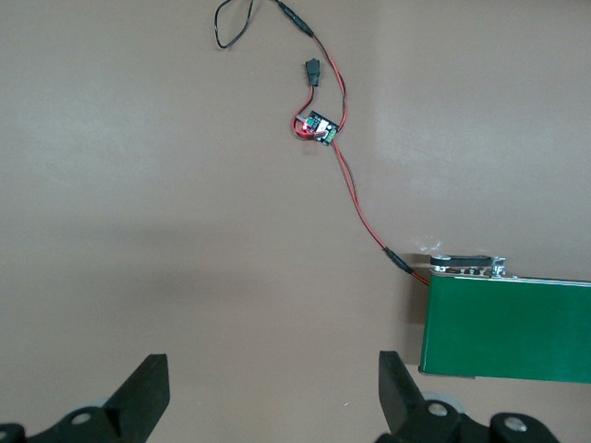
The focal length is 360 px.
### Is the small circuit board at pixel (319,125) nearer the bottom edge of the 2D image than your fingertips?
no

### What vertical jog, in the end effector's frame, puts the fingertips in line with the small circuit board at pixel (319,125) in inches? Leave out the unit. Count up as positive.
7.1

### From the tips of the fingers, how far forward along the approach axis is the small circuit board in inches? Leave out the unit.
15.7

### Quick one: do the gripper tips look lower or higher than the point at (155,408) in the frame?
higher

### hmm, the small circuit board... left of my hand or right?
right

